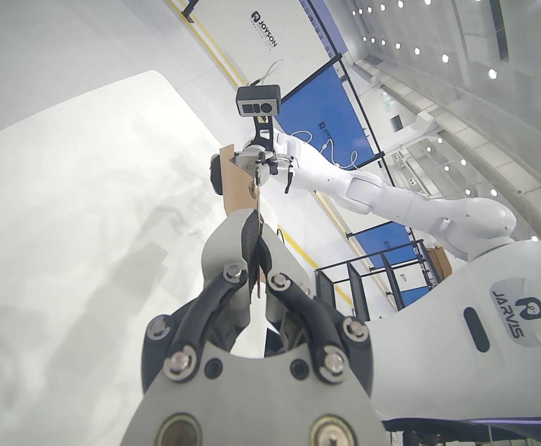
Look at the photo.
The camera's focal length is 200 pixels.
1. Depth check: is point (460,274) in front of point (211,68) from the camera's point of view?
yep
2. Could you estimate how much farther point (159,100) is from the camera than point (164,334)? Answer in a sentence.
Taking point (164,334) as the reference, point (159,100) is farther away by 16.1 inches.
3. How far is point (217,24) away from point (460,274)? Answer in a sentence.
Between point (217,24) and point (460,274), the distance is 125.1 inches.
4. From the camera's point of view, how much farther is point (217,24) than point (251,364)? Answer in a sentence.
The camera's distance to point (217,24) is greater than its distance to point (251,364) by 84.6 inches.
5. What's the z-distance of point (476,295) from the camera? Answer in a sentence.
The camera's distance to point (476,295) comes out to 11.7 inches.
